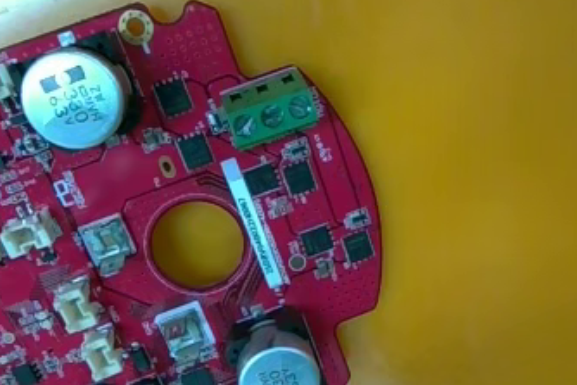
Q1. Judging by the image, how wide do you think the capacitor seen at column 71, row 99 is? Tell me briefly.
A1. Best guess: 1.6 cm.

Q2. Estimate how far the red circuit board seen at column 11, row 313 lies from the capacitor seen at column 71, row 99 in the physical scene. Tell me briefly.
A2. Just about 5.1 cm.

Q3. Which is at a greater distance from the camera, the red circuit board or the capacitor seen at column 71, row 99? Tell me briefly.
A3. The red circuit board is the more distant one.

